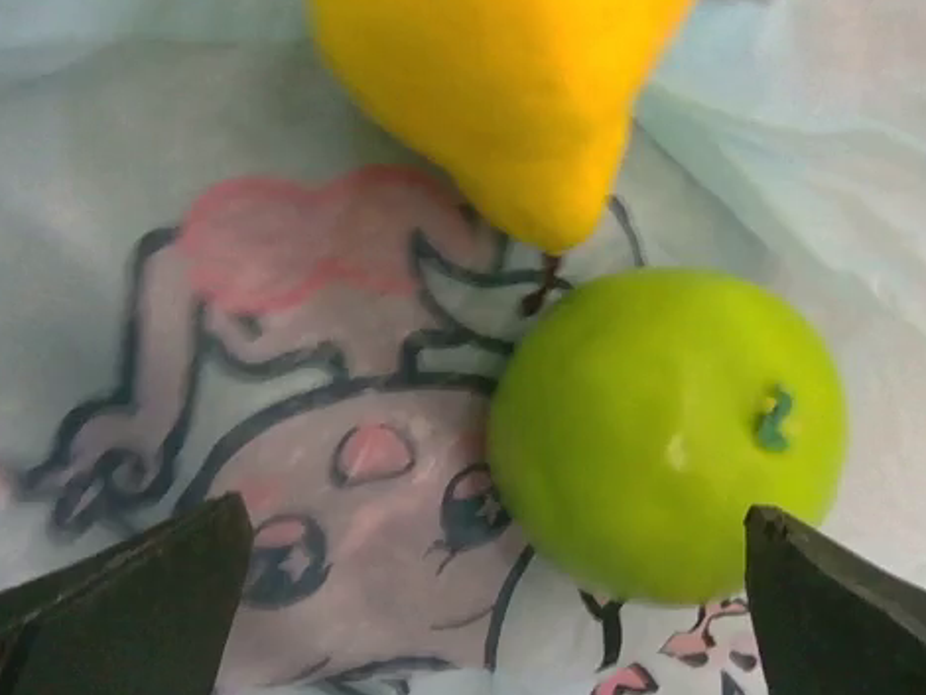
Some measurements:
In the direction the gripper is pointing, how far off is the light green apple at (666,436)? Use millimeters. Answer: About 26 millimeters, forward only.
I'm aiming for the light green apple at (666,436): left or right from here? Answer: Right, that's it.
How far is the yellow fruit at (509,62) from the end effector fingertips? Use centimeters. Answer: About 7.6 centimeters.
